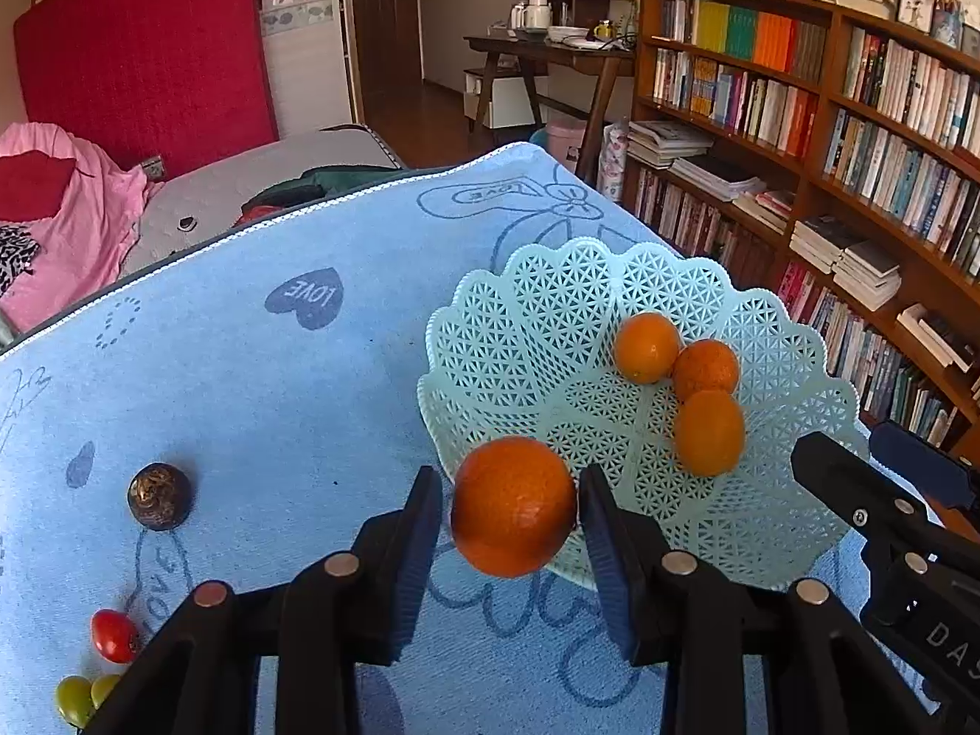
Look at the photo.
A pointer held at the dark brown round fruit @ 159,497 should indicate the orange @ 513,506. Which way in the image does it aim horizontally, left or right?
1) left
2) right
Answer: 2) right
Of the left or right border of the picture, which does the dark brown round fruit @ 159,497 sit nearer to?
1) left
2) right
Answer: 1) left
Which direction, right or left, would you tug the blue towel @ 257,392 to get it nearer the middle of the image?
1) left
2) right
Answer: 2) right
